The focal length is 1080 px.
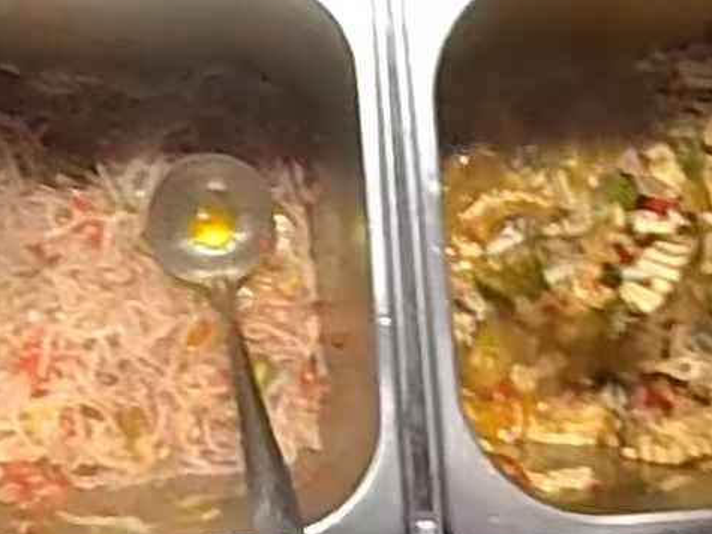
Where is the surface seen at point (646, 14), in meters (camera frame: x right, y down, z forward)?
(0.148, -0.130, 0.577)

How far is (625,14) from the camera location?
577 mm

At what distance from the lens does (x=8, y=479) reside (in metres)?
0.520

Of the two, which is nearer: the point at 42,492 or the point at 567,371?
the point at 42,492

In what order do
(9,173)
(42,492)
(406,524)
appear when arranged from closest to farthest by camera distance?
(406,524)
(42,492)
(9,173)

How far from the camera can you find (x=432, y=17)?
0.476 metres

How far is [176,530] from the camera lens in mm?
469

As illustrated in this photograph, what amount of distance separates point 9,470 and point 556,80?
0.348 meters

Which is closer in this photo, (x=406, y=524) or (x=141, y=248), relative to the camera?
(x=406, y=524)

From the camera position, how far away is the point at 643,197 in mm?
538

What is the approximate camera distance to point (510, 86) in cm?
58.3

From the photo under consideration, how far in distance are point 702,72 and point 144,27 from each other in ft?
0.988

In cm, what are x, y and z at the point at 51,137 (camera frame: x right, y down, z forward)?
(-16.7, -7.1, 58.0)

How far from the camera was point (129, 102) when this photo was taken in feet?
1.935

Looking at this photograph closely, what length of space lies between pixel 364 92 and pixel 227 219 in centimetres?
15.2

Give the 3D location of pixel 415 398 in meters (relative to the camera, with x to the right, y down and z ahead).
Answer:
(0.025, 0.056, 0.471)

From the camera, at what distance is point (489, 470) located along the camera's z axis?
47.0 cm

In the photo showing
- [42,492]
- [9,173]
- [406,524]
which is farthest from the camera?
[9,173]

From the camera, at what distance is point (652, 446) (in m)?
0.558

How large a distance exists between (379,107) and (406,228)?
0.054 metres

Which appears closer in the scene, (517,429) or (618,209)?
(618,209)

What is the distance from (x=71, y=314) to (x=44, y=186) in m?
0.074

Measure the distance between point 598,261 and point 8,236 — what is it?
30.0 cm
